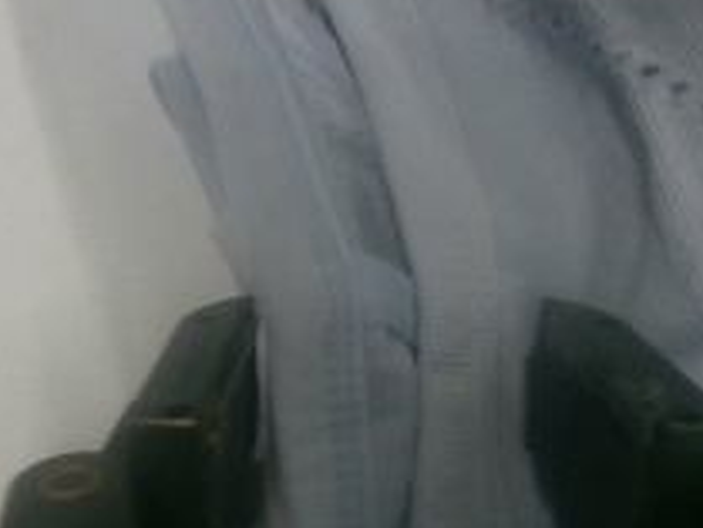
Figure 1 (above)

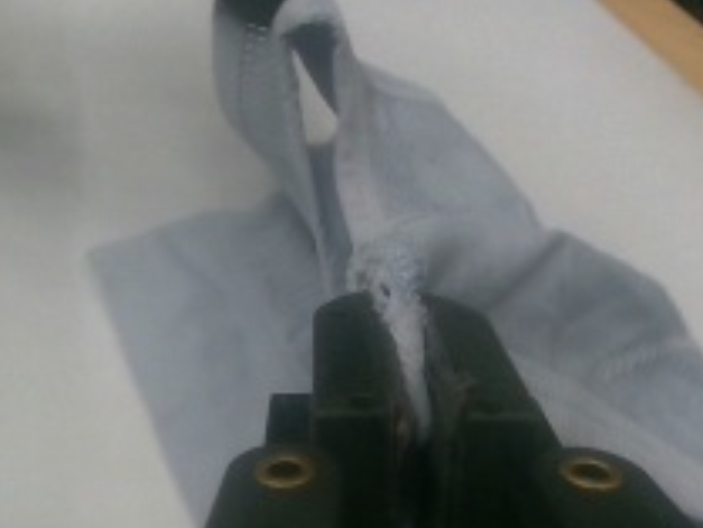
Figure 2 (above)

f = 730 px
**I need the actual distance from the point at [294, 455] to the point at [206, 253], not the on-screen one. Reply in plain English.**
It comes to 26.3 cm.

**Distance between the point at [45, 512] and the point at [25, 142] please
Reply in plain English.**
I get 20.6 cm.

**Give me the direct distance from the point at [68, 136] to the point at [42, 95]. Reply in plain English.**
Best guess: 4.1 cm.

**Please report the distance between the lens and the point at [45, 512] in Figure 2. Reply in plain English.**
23.4 cm from the camera.

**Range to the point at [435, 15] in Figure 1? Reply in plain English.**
Close to 11.0 cm.

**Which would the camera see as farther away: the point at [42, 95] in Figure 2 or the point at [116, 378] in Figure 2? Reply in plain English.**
Farther: the point at [42, 95] in Figure 2

